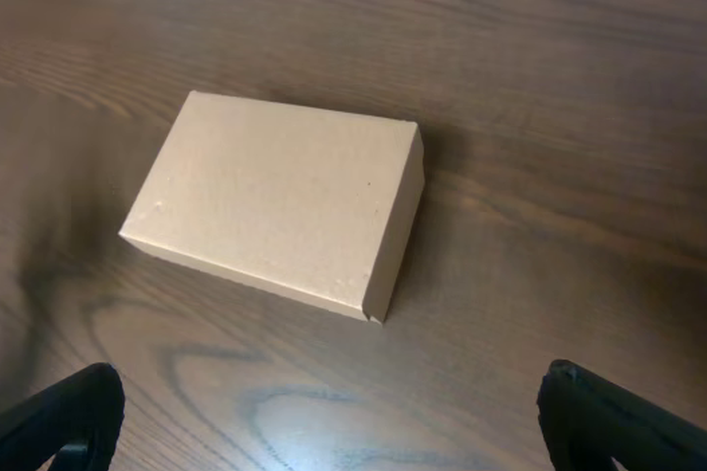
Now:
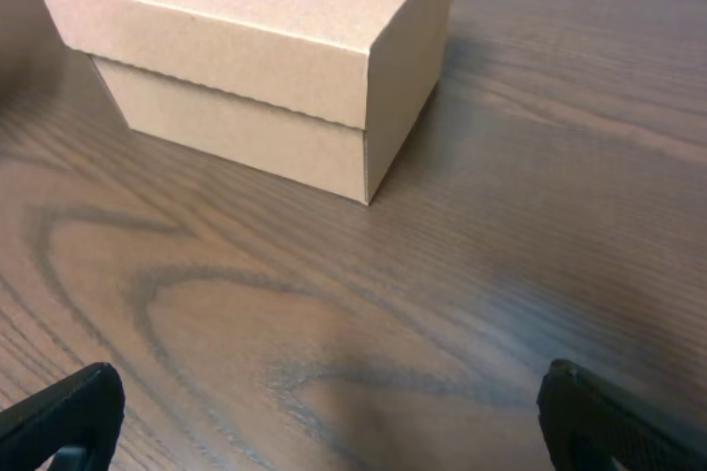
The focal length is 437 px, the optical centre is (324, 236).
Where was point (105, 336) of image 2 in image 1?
[234, 441]
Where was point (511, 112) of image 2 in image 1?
[485, 215]
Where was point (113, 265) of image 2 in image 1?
[223, 389]
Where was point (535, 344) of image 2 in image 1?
[502, 426]
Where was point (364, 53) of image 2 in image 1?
[359, 308]
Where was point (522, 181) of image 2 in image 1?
[493, 289]
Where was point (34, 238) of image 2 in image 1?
[164, 371]
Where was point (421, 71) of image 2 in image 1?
[406, 221]
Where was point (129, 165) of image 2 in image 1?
[207, 302]
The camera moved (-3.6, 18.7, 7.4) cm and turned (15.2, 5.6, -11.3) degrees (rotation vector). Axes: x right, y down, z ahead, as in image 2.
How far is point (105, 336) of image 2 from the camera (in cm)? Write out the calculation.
Match in image 1: (234, 441)
Lens distortion: small
Corrected for the turn = (234, 441) rotated by (-15.2, -5.6, 11.3) degrees = (107, 584)
Shift in y = 584 - 336 = 248 px
Pixels from centre = 584 - 236 = 348 px
Depth = (focal length * move down - pixels from centre * move ahead) / shift = (437 * 18.7 - 348 * 7.4) / 248 = (8171.9 - 2575.2) / 248 = 5596.7 / 248 = 22.6 cm
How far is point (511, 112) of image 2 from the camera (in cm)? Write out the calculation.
Match in image 1: (485, 215)
Lens distortion: small
Corrected for the turn = (485, 215) rotated by (-15.2, -5.6, 11.3) degrees = (432, 359)
Shift in y = 359 - 112 = 247 px
Pixels from centre = 359 - 236 = 123 px
Depth = (focal length * move down - pixels from centre * move ahead) / shift = (437 * 18.7 - 123 * 7.4) / 247 = (8171.9 - 910.2) / 247 = 7261.7 / 247 = 29.4 cm
